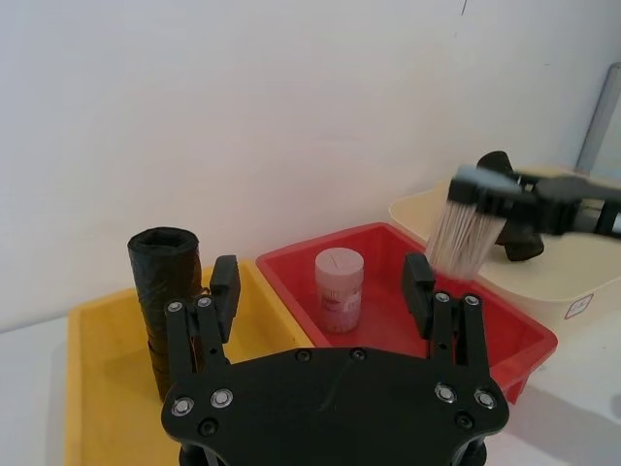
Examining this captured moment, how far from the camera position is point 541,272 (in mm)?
553

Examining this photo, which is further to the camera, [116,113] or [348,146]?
[348,146]

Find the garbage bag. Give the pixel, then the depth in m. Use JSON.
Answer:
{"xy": [162, 291], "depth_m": 0.277}

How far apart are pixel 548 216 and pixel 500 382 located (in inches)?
5.29

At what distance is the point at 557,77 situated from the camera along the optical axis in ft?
2.129

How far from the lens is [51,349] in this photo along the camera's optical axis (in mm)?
399

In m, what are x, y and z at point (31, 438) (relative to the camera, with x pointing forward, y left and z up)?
(0.319, 0.234, -0.172)

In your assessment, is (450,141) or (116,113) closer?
(116,113)

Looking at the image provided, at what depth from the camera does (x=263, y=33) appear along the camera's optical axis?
16.00 inches

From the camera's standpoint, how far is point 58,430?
326 millimetres

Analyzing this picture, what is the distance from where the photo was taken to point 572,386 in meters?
0.381

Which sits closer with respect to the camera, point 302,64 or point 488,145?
point 302,64

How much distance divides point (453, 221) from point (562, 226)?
0.217ft

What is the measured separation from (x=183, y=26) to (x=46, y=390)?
1.226 ft

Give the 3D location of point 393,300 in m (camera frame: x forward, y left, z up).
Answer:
(0.480, -0.106, -0.083)

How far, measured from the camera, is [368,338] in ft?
1.389

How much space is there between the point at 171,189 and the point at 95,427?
9.76 inches

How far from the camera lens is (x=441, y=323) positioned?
0.140m
